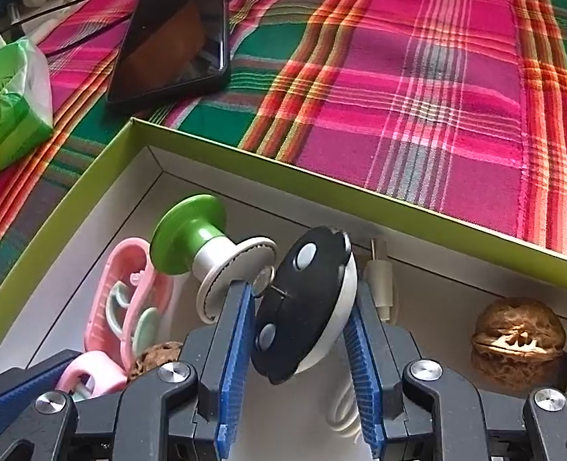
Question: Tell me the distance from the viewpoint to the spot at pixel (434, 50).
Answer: Somewhere near 19.8 cm.

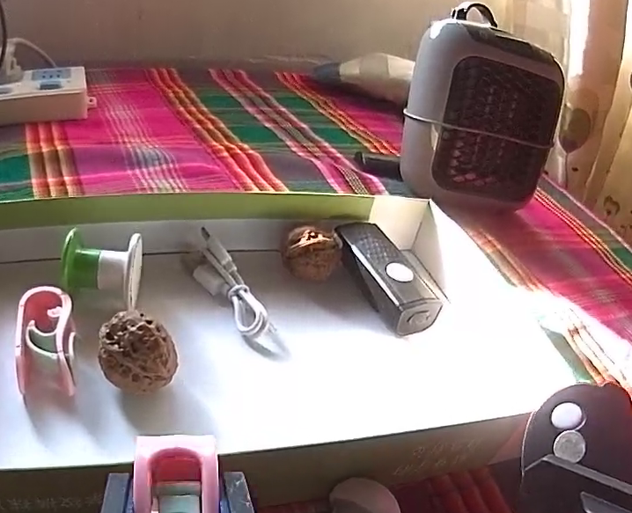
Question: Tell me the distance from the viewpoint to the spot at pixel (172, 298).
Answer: Somewhere near 23.9 cm.

